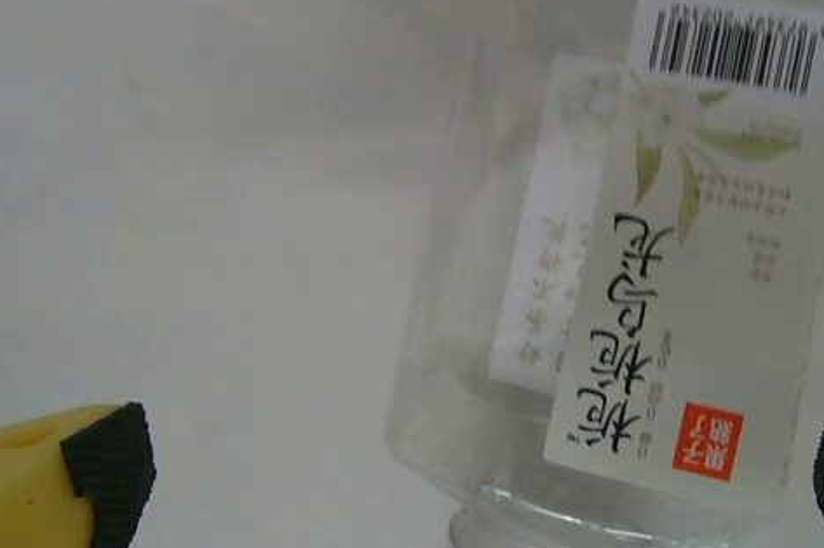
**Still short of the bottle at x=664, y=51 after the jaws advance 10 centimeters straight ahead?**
Nope

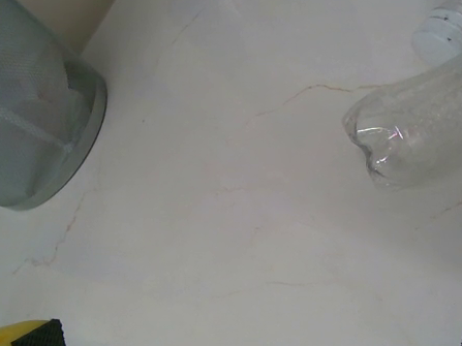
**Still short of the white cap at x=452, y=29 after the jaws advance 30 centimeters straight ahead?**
Nope

